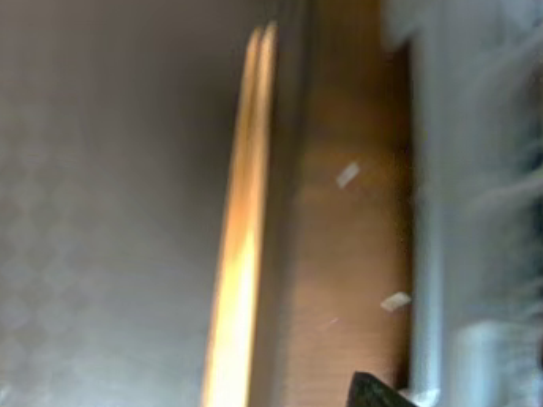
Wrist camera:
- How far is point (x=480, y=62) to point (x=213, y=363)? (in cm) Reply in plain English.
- Looks like 15.2 centimetres.
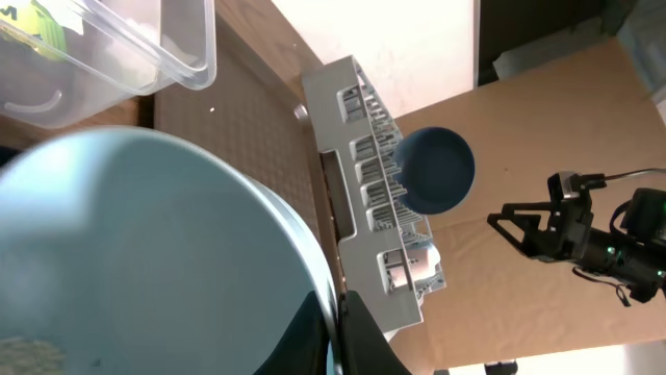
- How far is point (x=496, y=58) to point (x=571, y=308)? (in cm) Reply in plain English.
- Looks like 77.1 centimetres.
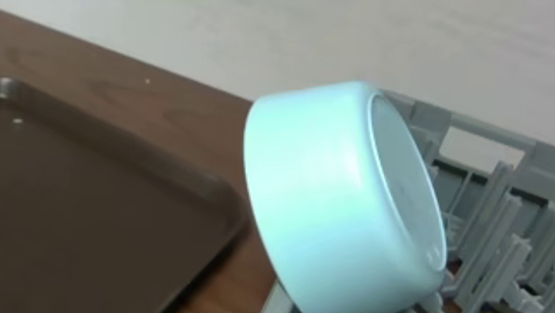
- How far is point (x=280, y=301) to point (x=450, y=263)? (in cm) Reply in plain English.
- Looks like 26.4 centimetres.
